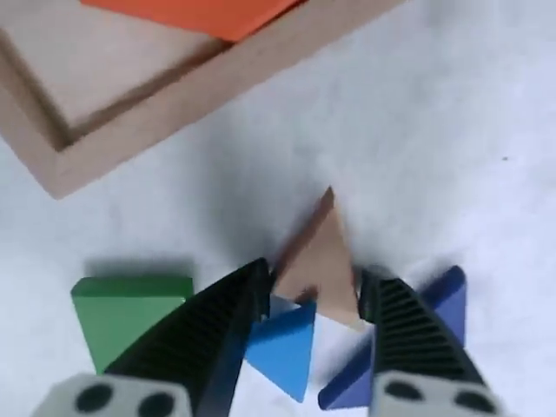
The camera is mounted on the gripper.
Taking depth into account, the pale wooden triangle @ x=326, y=252 and the light blue triangle @ x=282, y=343 are 30 mm apart.
The estimated distance from the spot at pixel x=426, y=244 to the spot at pixel x=426, y=145 is 30 mm.
The range from the camera to the light blue triangle @ x=282, y=343 is 112 mm.
